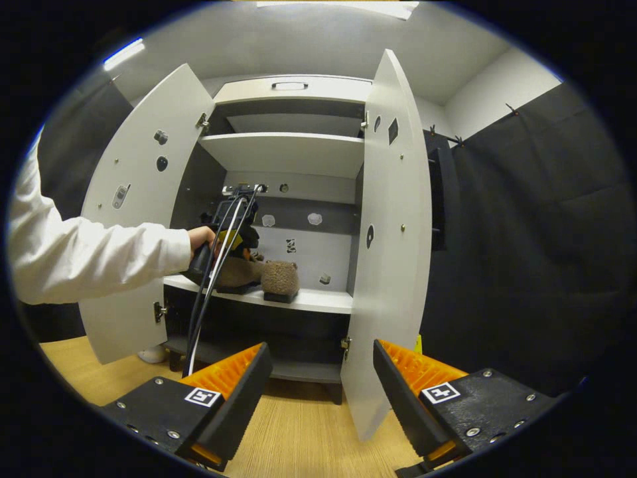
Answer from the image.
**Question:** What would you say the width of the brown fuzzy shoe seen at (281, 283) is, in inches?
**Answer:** 3.1 in

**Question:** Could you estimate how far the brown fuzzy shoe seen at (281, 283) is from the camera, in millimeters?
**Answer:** 421 mm

